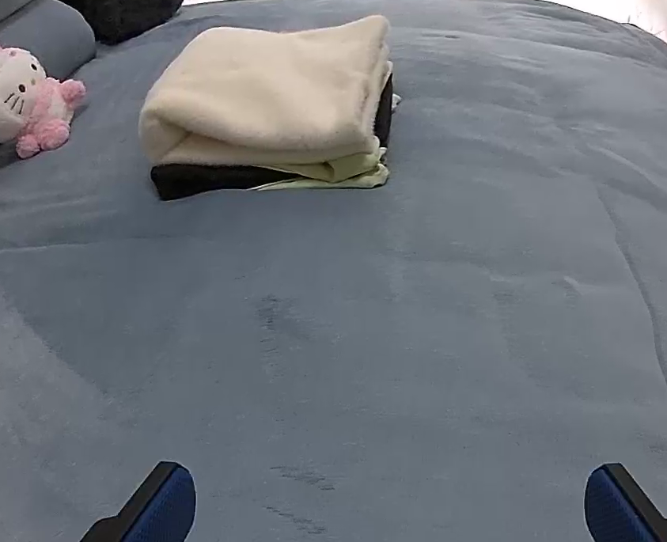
The folded cream fuzzy sweater seen at (x=273, y=97) — depth? Measure in inches. -> 21.1
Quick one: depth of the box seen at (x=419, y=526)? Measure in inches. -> not in frame
Is the spot at pixel (x=543, y=471) less than 30 inches away from where the picture was taken? Write 1 for yes and 0 for no. -> 1
Point to the blue bed. -> (x=426, y=310)
